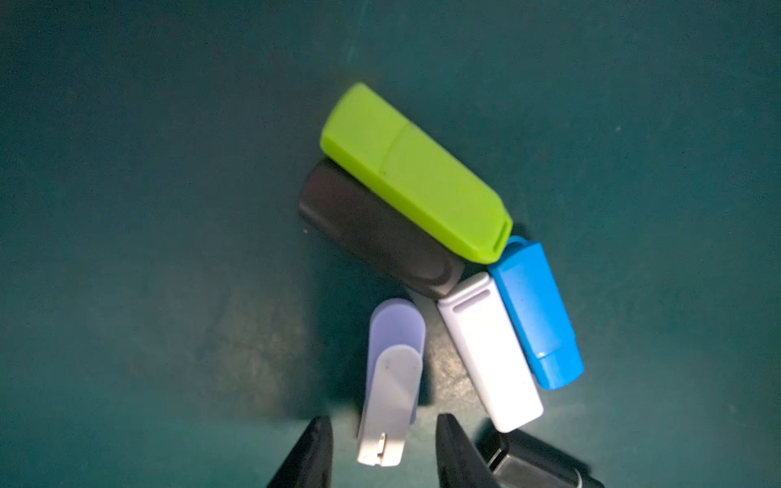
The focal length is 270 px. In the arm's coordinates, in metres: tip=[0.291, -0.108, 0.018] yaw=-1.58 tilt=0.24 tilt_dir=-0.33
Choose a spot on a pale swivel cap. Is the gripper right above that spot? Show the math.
Pale swivel cap: at (390, 380)
Spot straight below the gripper: (387, 409)
Offset right in the image ≈ 0.001 m
Offset up in the image ≈ 0.015 m
Image right, in the arm's axes = (cos(yaw), sin(yaw)) = (cos(-1.58), sin(-1.58)) = (-0.009, -1.000)
Image up, in the arm's axes = (-sin(yaw), cos(yaw)) = (1.000, -0.009)
Move = offset right * image right + offset up * image up = 0.001 * (-0.009, -1.000) + 0.015 * (1.000, -0.009) = (0.015, -0.001) m
Goal = tip + move = (0.291, -0.108) + (0.015, -0.001) = (0.306, -0.109) m
Length of the move = sqrt(0.015^2 + (-0.001)^2) = 0.015 m
Lined up (within 0.02 m)? 0.015 < 0.02, so yes
